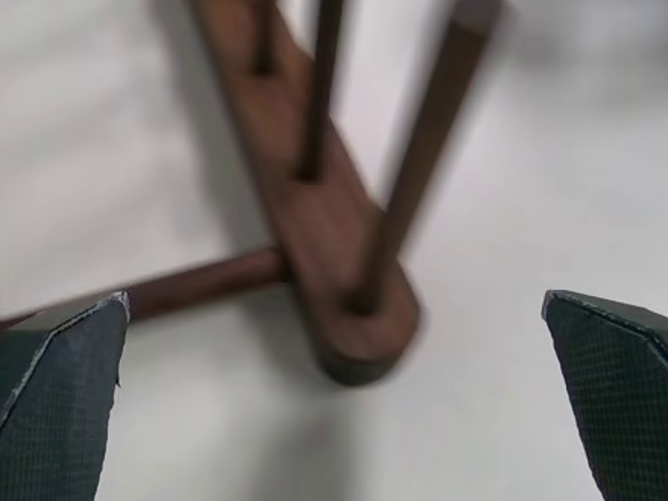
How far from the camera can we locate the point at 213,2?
0.183m

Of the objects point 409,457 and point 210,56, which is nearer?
point 409,457

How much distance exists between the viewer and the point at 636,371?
8.0 centimetres

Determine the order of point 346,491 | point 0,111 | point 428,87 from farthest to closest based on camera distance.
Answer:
1. point 0,111
2. point 346,491
3. point 428,87

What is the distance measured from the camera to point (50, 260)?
0.149 meters

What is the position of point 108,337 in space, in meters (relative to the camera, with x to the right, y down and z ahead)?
(-0.035, 0.013, 0.090)

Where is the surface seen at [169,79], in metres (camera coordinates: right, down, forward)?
(-0.051, -0.053, 0.184)

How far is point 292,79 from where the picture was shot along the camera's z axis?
0.556ft

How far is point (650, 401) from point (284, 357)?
0.084 meters

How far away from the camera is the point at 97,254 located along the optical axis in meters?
0.151

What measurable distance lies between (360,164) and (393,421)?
7.4cm

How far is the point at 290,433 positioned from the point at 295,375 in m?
0.014

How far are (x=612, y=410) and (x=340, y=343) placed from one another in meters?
0.058

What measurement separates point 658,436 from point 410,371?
0.236 ft

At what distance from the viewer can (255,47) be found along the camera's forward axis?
0.166 metres

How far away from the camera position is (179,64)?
0.188 m

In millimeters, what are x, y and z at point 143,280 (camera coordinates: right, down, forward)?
(-46, 7, 143)

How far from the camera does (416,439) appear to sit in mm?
136

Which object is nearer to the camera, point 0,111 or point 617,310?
point 617,310

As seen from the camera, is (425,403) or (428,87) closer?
(428,87)

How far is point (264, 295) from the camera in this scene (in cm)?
15.0

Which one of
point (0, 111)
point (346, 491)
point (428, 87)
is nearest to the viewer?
point (428, 87)
